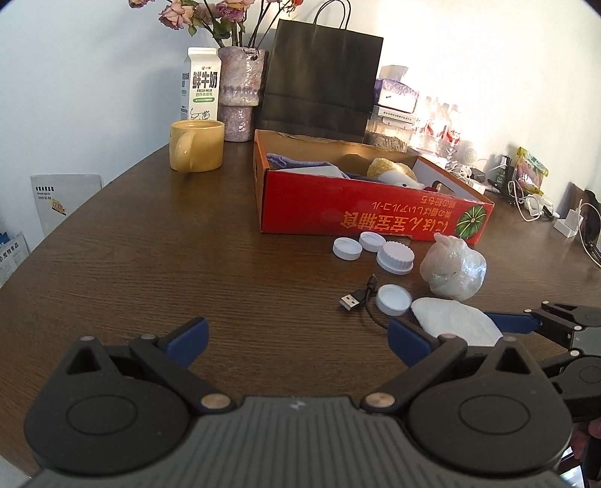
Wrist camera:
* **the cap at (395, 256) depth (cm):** 27.2
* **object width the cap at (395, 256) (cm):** 3.9
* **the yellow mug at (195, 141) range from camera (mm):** 394
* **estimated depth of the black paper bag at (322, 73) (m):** 0.561
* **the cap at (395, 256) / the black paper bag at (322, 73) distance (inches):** 20.1
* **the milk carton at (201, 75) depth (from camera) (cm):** 49.5
